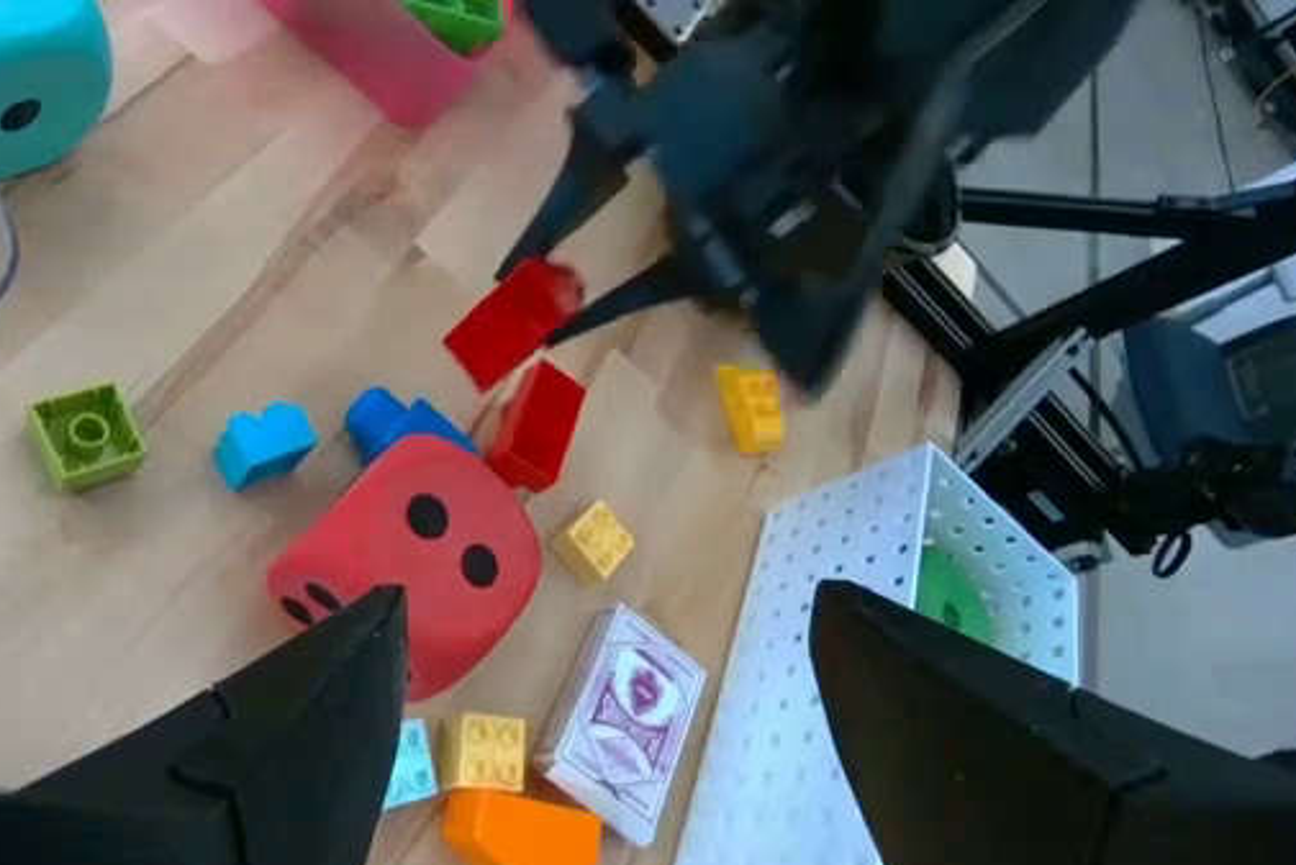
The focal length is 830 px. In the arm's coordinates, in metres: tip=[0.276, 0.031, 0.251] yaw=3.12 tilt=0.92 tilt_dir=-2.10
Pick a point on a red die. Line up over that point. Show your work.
Red die: at (427, 530)
Where the gripper would land: (194, 762)
Gap right in the image ≈ 0.056 m
Gap up in the image ≈ 0.080 m
Image right, in the arm's axes = (cos(yaw), sin(yaw)) = (cos(3.12), sin(3.12)) = (-1.000, 0.022)
Image up, in the arm's axes = (-sin(yaw), cos(yaw)) = (-0.022, -1.000)
Move = gap right × image right + gap up × image up = 0.056 × (-1.000, 0.022) + 0.080 × (-0.022, -1.000) = (-0.058, -0.079) m
Target = tip + move = (0.276, 0.031) + (-0.058, -0.079) = (0.218, -0.048) m
Length of the move = √((-0.058)² + (-0.079)²) = 0.098 m
Lined up already (within 0.02 m)? 0.098 ≥ 0.02, so no
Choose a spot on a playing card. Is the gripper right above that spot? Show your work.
Playing card: at (617, 730)
Where the gripper would land: (194, 762)
Gap right in the image ≈ 0.189 m
Gap up in the image ≈ 0.022 m
Image right, in the arm's axes = (cos(yaw), sin(yaw)) = (cos(3.12), sin(3.12)) = (-1.000, 0.022)
Image up, in the arm's axes = (-sin(yaw), cos(yaw)) = (-0.022, -1.000)
Move = gap right × image right + gap up × image up = 0.189 × (-1.000, 0.022) + 0.022 × (-0.022, -1.000) = (-0.189, -0.018) m
Target = tip + move = (0.276, 0.031) + (-0.189, -0.018) = (0.087, 0.013) m
Length of the move = √((-0.189)² + (-0.018)²) = 0.190 m
Lined up (within 0.02 m)? 0.190 ≥ 0.02, so no
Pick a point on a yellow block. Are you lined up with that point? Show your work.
Yellow block: at (486, 740)
Where the gripper would land: (194, 762)
Gap right in the image ≈ 0.115 m
Gap up in the image ≈ 0.012 m
Image right, in the arm's axes = (cos(yaw), sin(yaw)) = (cos(3.12), sin(3.12)) = (-1.000, 0.022)
Image up, in the arm's axes = (-sin(yaw), cos(yaw)) = (-0.022, -1.000)
Move = gap right × image right + gap up × image up = 0.115 × (-1.000, 0.022) + 0.012 × (-0.022, -1.000) = (-0.115, -0.009) m
Target = tip + move = (0.276, 0.031) + (-0.115, -0.009) = (0.161, 0.022) m
Length of the move = √((-0.115)² + (-0.009)²) = 0.115 m
Lined up (within 0.02 m)? 0.115 ≥ 0.02, so no
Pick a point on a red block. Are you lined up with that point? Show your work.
Red block: at (524, 309)
Where the gripper would land: (194, 762)
Gap right in the image ≈ 0.086 m
Gap up in the image ≈ 0.178 m
Image right, in the arm's axes = (cos(yaw), sin(yaw)) = (cos(3.12), sin(3.12)) = (-1.000, 0.022)
Image up, in the arm's axes = (-sin(yaw), cos(yaw)) = (-0.022, -1.000)
Move = gap right × image right + gap up × image up = 0.086 × (-1.000, 0.022) + 0.178 × (-0.022, -1.000) = (-0.090, -0.176) m
Target = tip + move = (0.276, 0.031) + (-0.090, -0.176) = (0.186, -0.145) m
Length of the move = √((-0.090)² + (-0.176)²) = 0.198 m
Lined up (within 0.02 m)? 0.198 ≥ 0.02, so no
